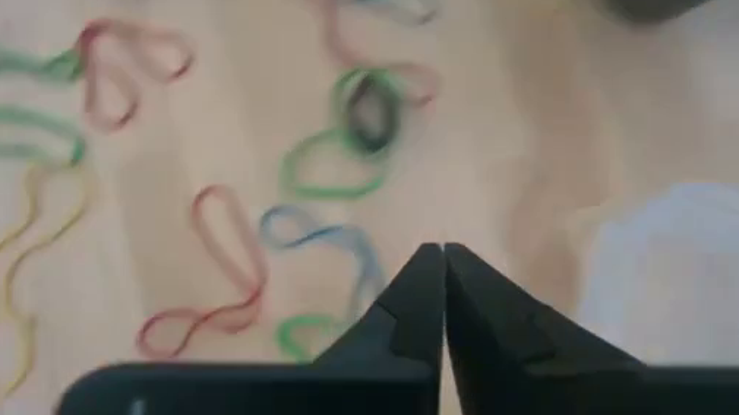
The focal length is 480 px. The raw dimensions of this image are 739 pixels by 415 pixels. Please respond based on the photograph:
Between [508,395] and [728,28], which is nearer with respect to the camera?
[508,395]

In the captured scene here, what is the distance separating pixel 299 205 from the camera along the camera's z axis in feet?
1.049

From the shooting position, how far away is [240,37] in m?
0.332

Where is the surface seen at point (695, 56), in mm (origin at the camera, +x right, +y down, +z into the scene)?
(249, -115, 348)

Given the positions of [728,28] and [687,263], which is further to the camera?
[728,28]

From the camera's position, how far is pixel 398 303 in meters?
0.075

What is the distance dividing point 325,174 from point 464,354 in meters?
0.245

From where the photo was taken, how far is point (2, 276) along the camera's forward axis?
306mm

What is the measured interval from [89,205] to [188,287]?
8.4cm

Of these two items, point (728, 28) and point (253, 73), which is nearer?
point (253, 73)

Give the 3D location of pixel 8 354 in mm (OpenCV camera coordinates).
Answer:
(-220, 89, 300)

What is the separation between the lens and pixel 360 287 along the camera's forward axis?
31.5 centimetres

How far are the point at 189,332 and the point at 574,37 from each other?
33.9cm

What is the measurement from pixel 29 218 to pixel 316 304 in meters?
0.191

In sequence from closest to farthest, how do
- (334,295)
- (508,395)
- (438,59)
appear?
(508,395) → (334,295) → (438,59)

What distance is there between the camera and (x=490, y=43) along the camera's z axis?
34.1cm

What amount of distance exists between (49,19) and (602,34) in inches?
15.59

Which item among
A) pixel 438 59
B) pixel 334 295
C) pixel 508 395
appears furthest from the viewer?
pixel 438 59

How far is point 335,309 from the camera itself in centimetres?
31.3

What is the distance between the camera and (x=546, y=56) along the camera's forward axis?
0.342m

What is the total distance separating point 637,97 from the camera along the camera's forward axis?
1.119 feet

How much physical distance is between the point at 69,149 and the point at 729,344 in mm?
463

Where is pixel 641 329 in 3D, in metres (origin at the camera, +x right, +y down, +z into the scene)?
(0.184, 0.083, 0.319)
